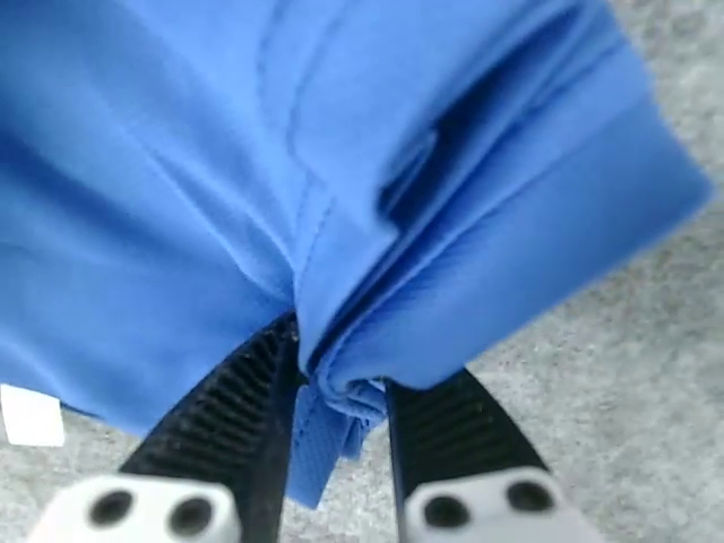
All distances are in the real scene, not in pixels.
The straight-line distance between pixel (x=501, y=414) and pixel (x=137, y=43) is 99 mm.
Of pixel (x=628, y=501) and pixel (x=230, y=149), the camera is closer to pixel (x=230, y=149).
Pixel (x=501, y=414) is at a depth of 94 mm.
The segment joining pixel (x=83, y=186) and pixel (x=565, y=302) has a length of 112 mm.
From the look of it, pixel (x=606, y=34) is 85 mm from the camera.
